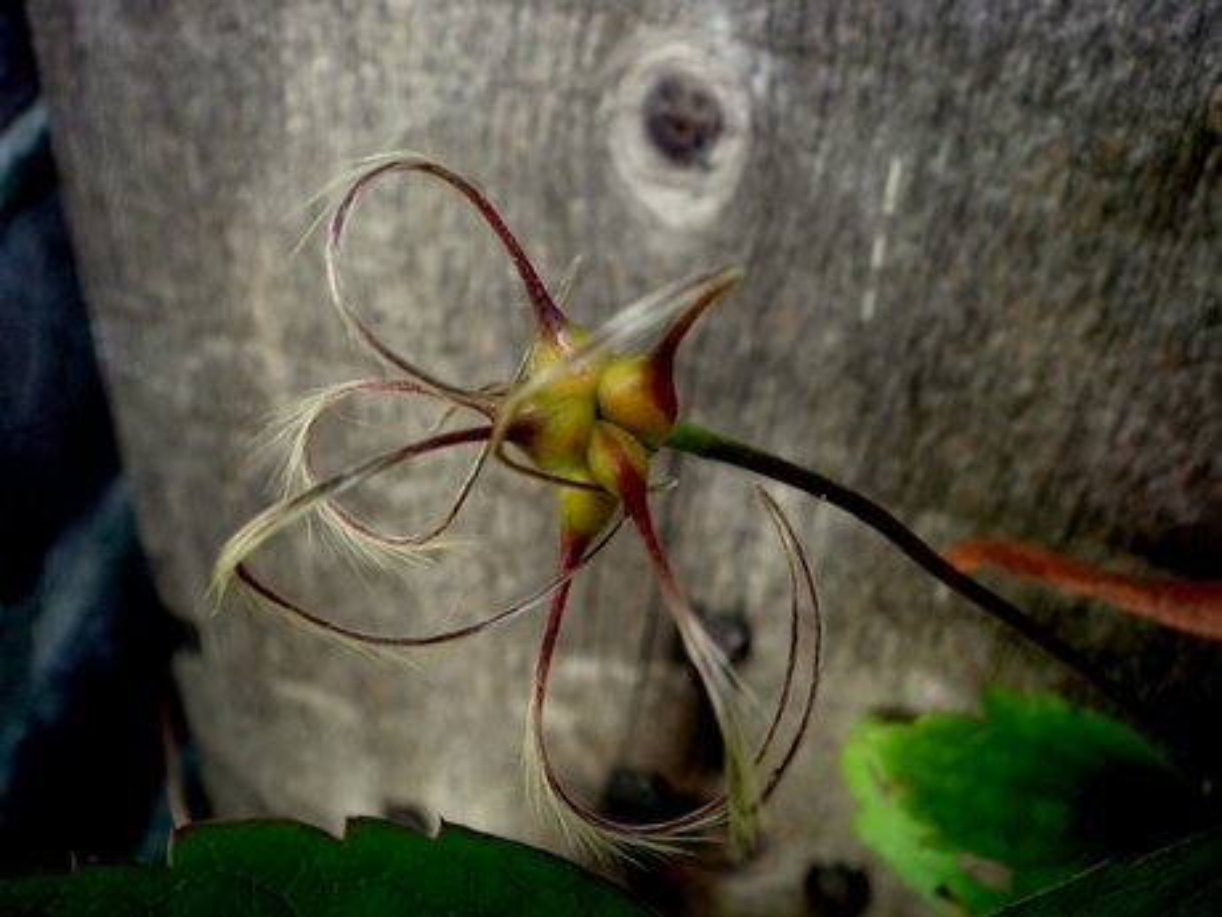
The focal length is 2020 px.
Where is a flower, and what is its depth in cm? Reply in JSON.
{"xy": [596, 490], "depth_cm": 14.0}
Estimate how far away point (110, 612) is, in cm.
23.4
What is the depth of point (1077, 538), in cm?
18.6
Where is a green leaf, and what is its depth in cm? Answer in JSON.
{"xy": [1008, 796], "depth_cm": 18.9}
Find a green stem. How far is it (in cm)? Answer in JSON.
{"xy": [901, 540], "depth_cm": 15.3}
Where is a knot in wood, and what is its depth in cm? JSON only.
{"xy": [681, 123], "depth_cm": 17.4}
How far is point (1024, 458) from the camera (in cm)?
18.3
